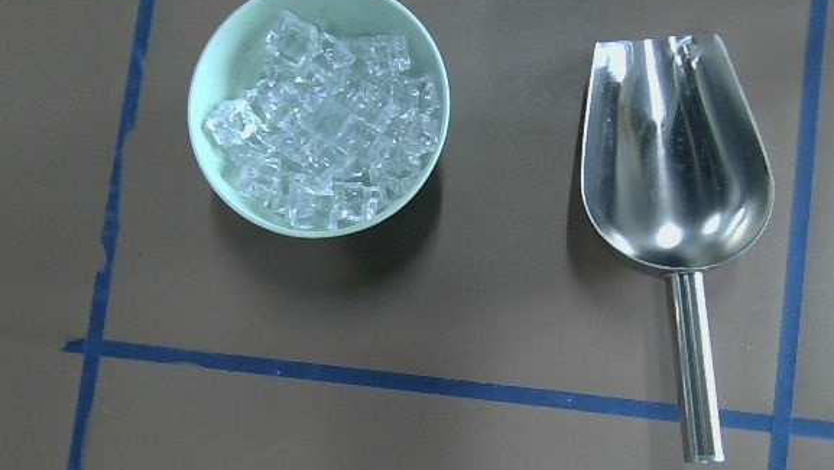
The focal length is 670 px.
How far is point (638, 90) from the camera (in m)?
0.37
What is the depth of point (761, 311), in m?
0.38
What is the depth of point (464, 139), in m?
0.40
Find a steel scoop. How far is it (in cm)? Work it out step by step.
Position in the image: (675, 177)
Edges: (664, 38), (698, 462)
Size in pixels = √((698 - 664)² + (462 - 38)²) = 425 px
Actual size ≈ 23.6 cm
Depth = focal length · actual size / size in pixels = 670 · 23.6 / 425 = 37.2 cm
